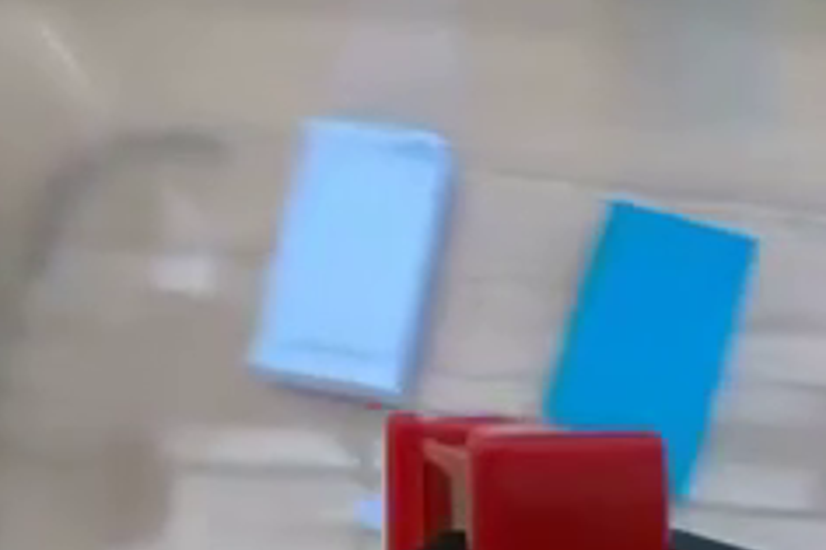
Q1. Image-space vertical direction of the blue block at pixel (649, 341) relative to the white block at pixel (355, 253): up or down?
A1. Down.

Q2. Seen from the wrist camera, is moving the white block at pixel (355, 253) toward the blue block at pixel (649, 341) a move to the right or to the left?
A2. Right.

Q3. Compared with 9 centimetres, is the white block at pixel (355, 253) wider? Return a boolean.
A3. False

